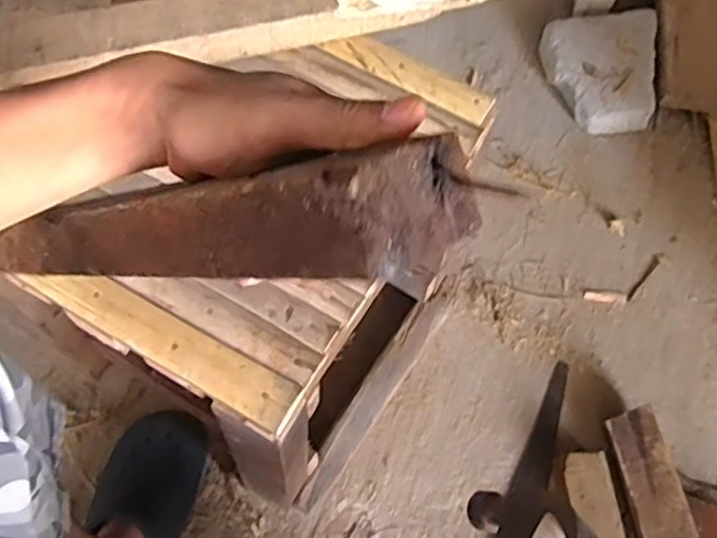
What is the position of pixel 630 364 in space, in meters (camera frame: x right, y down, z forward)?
(0.375, 0.132, 0.958)

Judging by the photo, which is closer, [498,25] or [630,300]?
[630,300]

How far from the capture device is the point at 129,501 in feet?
2.615

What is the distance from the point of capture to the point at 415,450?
2.939 ft

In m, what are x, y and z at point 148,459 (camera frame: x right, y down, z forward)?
(-0.247, 0.224, 0.814)

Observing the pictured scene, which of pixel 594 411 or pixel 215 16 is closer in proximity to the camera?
pixel 215 16

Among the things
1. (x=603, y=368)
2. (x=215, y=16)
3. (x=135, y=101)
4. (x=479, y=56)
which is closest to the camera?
(x=135, y=101)

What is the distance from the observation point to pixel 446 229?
0.239 metres

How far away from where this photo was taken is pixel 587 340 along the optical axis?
97.3 centimetres

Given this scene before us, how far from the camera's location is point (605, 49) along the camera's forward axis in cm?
112.6

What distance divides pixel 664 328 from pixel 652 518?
10.93 inches

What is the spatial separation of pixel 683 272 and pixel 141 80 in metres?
0.929

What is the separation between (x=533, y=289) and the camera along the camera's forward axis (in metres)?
1.003

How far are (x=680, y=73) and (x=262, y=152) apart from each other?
1061 mm

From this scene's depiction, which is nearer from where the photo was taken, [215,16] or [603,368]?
[215,16]

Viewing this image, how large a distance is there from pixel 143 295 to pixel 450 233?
14.83 inches

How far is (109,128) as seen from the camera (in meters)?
0.300

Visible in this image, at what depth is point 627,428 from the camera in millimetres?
868

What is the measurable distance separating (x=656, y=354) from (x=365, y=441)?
424 mm

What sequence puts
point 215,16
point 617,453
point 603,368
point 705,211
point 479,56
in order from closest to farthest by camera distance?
point 215,16 < point 617,453 < point 603,368 < point 705,211 < point 479,56

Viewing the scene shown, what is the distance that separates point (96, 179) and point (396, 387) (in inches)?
25.81

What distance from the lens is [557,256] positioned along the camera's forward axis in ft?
3.353

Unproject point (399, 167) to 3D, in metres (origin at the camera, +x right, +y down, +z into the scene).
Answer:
(0.013, -0.033, 0.224)
